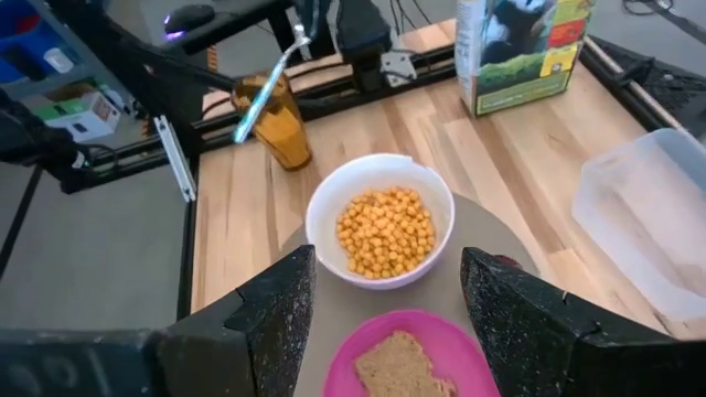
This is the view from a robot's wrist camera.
Relative to the camera, point 603,98 sits at a depth of 58.8 centimeters.
Relative to the camera, point 60,124 sits at a depth of 225.9 centimeters.
Relative to the camera, point 340,186 sits at a depth of 50.3 centimeters.
Relative to the camera, point 313,24 sits at a depth of 37.8 centimeters.
Relative to the camera, point 263,111 sits at a depth of 52.4 centimeters.
Relative to the camera, point 19,189 sits at a depth of 224.5 centimeters.
Point 474,135 appears at a camera distance of 60.3 centimeters.
Point 340,186 and point 603,98 are 46.7 centimeters apart.
